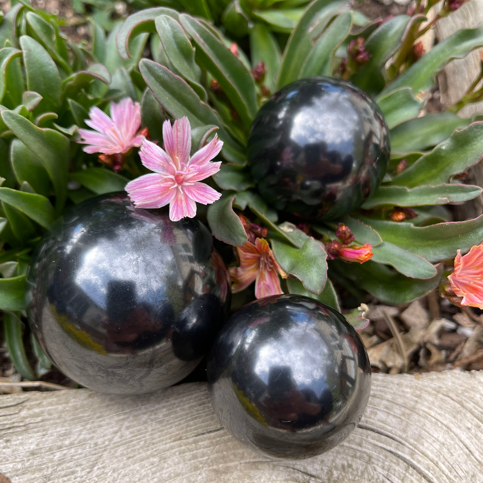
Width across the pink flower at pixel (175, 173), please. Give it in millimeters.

27 mm

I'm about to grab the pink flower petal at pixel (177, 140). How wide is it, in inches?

0.3 in

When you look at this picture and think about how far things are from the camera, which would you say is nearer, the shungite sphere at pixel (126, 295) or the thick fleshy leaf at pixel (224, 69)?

the shungite sphere

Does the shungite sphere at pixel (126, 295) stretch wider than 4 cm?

yes

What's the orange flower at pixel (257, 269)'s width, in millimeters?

20 mm

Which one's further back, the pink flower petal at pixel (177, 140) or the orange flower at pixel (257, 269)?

the orange flower

